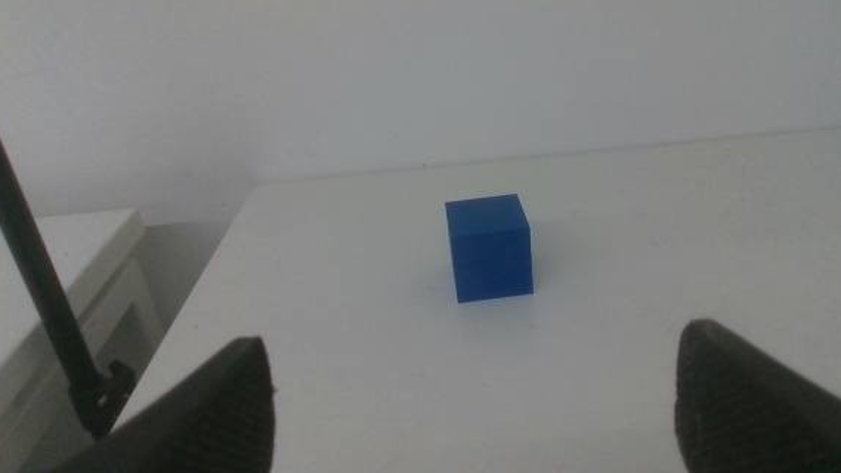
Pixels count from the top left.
Figure out whether the blue cube lies left or right of the hand.
Answer:
Right.
How far does the TCP still need to travel forward to reach the level of the blue cube? Roughly is fine.
Answer:
282 millimetres.
Along the approach direction, how far is the thin black rod past the fingertips? Roughly is fine.
Answer:
258 millimetres.
